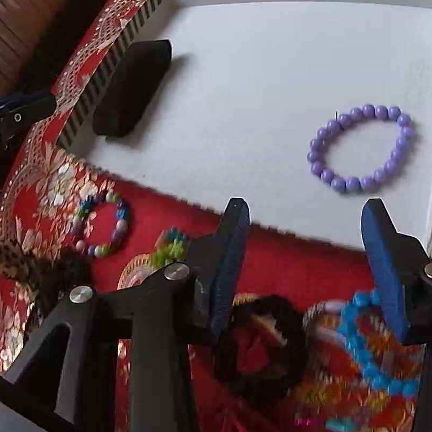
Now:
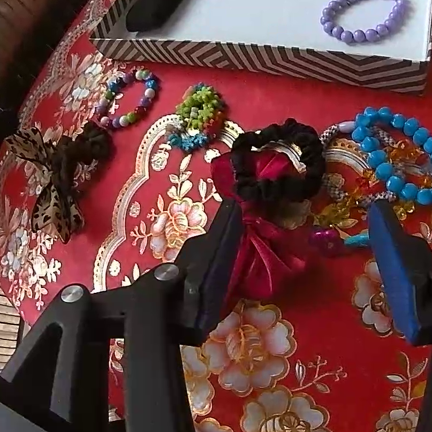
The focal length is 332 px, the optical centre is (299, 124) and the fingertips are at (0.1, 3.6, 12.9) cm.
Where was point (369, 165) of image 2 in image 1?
[355, 359]
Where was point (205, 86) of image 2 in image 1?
[179, 236]
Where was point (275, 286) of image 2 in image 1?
out of view
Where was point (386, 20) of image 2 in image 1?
[387, 162]
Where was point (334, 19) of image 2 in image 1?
[324, 153]
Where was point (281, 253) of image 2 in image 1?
out of view
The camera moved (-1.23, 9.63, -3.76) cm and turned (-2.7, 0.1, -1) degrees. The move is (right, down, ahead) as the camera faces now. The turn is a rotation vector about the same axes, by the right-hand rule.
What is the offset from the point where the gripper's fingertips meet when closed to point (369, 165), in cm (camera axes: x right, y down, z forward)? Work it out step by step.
In image 1: (355, 359)
Lens distortion: too large to triangulate
Estimated depth ~ 18.5 cm
Right of the camera = (x - centre x) * depth / focal length = (369 - 299) * 18.5 / 332 = 3.9 cm
Down from the camera = (y - centre y) * depth / focal length = (165 - 124) * 18.5 / 332 = 2.3 cm
From the fingertips = (right, down, depth) - fingertips = (3.9, 2.3, 18.5) - (0.1, 3.6, 12.9) = (3.8, -1.3, 5.6) cm
Between the fingers? no
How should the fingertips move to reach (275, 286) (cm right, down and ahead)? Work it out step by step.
In image 1: out of view, so can't triangulate
Estimated depth ~ 15.7 cm
Right of the camera ~ -1.2 cm
Down from the camera ~ 8.4 cm
From the fingertips = (right, down, depth) - fingertips = (-1.2, 8.4, 15.7) - (0.1, 3.6, 12.9) = (-1.3, 4.8, 2.8) cm
Between the fingers? no
